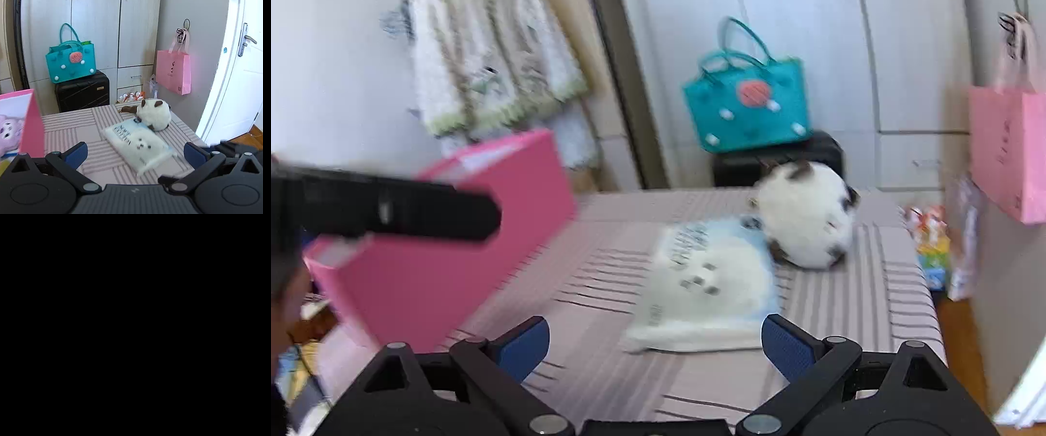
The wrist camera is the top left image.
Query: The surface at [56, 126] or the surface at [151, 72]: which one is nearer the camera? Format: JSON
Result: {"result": "surface at [56, 126]"}
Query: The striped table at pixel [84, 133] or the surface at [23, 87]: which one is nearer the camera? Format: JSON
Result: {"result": "striped table at pixel [84, 133]"}
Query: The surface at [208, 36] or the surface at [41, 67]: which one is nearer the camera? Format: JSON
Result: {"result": "surface at [208, 36]"}
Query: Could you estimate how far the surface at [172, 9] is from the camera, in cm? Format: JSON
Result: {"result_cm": 95.1}
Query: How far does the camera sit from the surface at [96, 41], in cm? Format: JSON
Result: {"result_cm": 98.1}
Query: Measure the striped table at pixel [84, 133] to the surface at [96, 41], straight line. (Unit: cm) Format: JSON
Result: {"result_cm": 84.4}
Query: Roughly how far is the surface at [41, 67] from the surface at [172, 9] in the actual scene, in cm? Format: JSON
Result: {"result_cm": 105.2}
